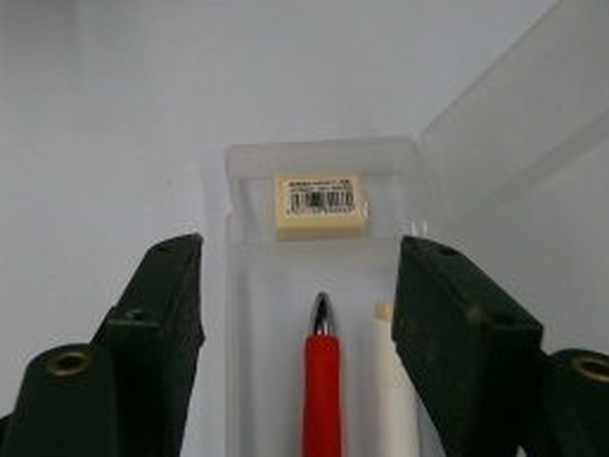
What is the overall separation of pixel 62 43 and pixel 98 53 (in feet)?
0.067

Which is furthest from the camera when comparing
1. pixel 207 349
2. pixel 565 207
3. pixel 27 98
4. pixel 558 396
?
pixel 27 98

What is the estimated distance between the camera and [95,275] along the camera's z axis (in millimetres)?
184

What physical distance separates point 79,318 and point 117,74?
12.0 centimetres

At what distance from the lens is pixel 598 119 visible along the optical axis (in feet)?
0.439

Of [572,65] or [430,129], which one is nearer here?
[572,65]

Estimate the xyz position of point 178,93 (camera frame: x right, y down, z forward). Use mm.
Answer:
(-57, -61, 230)

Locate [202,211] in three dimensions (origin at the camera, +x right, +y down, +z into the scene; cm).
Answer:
(-4.0, -0.6, 20.0)

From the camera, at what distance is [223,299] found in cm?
18.3

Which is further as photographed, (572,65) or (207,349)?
(207,349)

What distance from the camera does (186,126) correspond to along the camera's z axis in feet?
0.723

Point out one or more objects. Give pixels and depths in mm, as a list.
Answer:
- white stick (396, 427): 153 mm
- cream eraser (321, 204): 187 mm
- red pen (321, 394): 158 mm

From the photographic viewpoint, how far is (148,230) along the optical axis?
0.638ft

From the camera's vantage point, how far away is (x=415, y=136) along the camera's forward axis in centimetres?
22.4

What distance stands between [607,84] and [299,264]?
10.6 centimetres

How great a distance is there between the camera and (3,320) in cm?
17.3

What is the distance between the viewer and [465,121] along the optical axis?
176 millimetres

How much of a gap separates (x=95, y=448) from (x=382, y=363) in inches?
4.91
